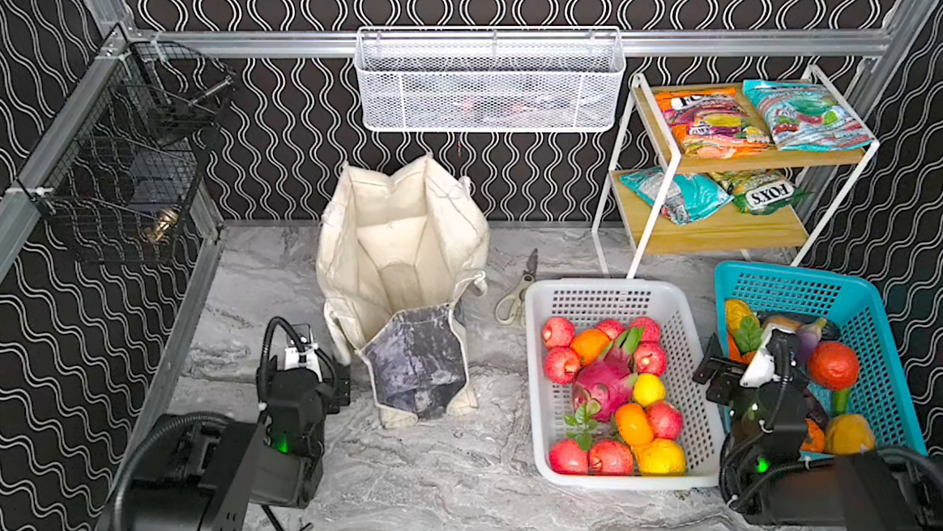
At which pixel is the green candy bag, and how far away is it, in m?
(757, 193), 1.019 m
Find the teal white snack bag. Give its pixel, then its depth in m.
(690, 196), 1.010 m
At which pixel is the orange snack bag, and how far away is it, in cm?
(707, 124), 84.1 cm
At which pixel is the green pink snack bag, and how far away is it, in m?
(800, 117), 0.862 m
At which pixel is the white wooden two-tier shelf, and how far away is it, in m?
(741, 163), 0.838 m
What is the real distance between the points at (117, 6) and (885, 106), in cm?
121.2
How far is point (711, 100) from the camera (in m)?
0.880
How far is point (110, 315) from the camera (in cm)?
92.5
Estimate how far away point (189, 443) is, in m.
0.549
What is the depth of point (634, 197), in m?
1.039
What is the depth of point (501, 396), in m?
0.990
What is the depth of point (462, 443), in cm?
93.9
